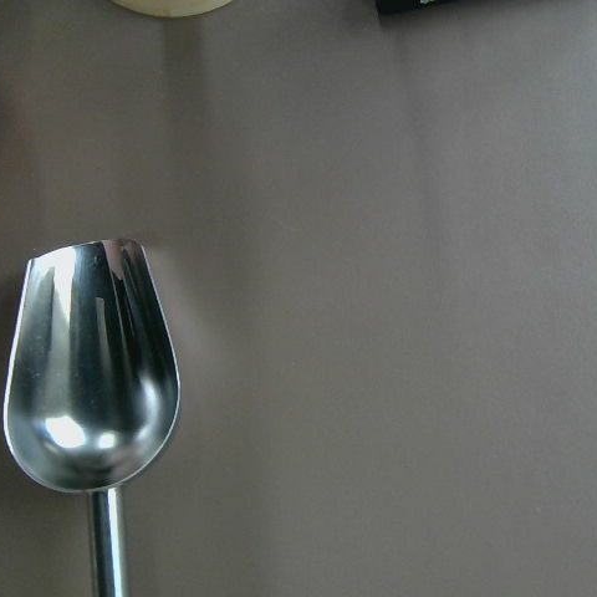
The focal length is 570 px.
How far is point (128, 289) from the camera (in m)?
0.342
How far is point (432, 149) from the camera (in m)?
0.364
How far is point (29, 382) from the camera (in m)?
0.326
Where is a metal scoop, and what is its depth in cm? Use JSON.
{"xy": [91, 374], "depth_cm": 33.5}
